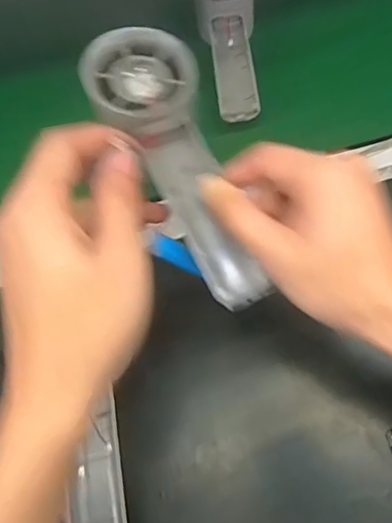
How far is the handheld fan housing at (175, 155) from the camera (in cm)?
26.3
